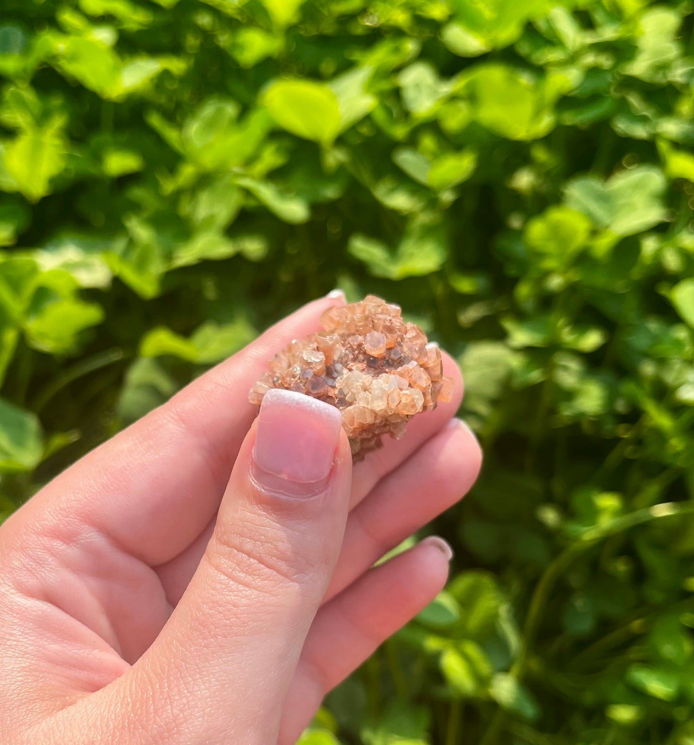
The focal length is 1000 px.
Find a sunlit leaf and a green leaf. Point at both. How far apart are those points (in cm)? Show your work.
Sunlit leaf: pixel (620, 199), depth ≈ 37.8 cm
Green leaf: pixel (200, 342), depth ≈ 40.6 cm
Gap in the image plane ≈ 17.1 cm
Depth gap = 40.6 − 37.8 = 2.8 cm
Straight-line distance = √(gap in the image plane² + depth gap²) = √(17.1² + 2.8²) = 17.3 cm
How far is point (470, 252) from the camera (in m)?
0.441
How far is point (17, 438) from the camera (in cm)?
38.3
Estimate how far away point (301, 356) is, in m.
0.317
